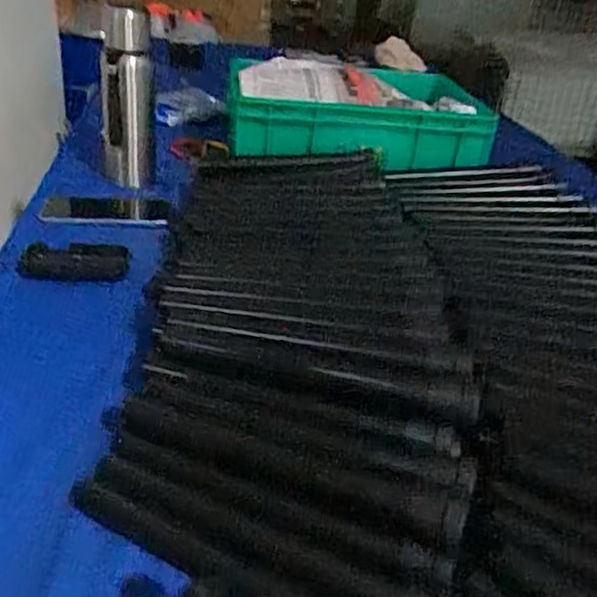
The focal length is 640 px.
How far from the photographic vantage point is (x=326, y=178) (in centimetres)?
87.6

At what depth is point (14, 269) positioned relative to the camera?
0.67m

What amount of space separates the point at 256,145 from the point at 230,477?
60.7cm

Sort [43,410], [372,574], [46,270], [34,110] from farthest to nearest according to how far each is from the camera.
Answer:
[34,110] > [46,270] > [43,410] > [372,574]

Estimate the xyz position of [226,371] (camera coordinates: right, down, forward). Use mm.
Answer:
(-56, 57, 492)

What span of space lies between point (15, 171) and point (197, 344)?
84.4 cm

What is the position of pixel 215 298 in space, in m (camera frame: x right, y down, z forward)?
(-0.072, 0.000, 0.552)

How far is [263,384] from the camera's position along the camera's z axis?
481mm

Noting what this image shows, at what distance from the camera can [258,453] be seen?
44.6 centimetres

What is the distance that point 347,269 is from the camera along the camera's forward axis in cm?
93.1

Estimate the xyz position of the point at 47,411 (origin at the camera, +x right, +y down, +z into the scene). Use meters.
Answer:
(-0.199, 0.090, 0.506)

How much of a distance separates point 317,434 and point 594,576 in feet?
0.62

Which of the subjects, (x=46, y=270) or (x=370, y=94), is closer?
(x=46, y=270)

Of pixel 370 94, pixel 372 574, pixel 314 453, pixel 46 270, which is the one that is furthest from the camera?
pixel 370 94

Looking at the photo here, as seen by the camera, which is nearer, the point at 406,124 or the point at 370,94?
the point at 406,124

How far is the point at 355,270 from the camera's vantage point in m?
0.91

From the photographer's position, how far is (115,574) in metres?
0.40

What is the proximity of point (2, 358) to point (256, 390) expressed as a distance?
0.777 ft

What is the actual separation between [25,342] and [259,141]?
48.1cm

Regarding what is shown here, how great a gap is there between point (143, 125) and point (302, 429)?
57.2 centimetres

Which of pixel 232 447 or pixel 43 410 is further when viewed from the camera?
pixel 43 410

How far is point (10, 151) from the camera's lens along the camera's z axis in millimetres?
1178

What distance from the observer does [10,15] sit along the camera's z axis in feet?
3.58
